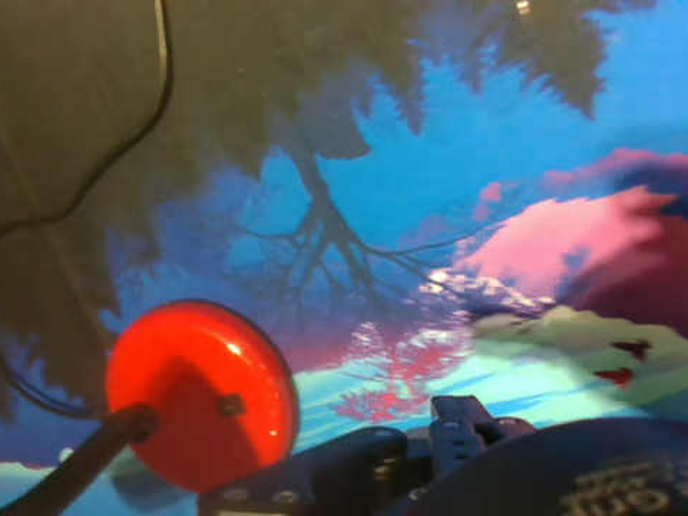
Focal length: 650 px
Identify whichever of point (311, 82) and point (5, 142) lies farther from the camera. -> point (5, 142)
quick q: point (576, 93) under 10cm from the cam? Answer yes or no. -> no
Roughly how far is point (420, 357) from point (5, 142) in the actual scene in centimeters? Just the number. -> 32.6
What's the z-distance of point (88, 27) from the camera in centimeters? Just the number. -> 41.6
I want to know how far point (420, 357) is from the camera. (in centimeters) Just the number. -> 40.2
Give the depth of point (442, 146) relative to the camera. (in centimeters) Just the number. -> 36.2
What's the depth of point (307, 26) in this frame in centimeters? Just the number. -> 37.0
